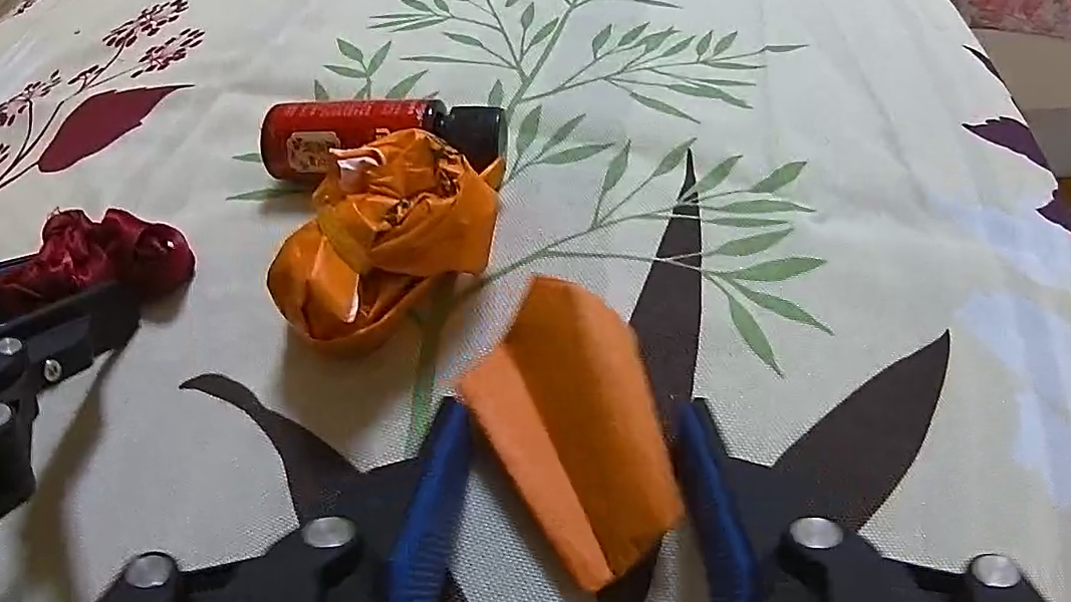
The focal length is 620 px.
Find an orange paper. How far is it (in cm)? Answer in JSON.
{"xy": [560, 396], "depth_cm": 11.4}
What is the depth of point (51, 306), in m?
0.11
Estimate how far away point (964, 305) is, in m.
0.15
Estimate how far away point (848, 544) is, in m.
0.07
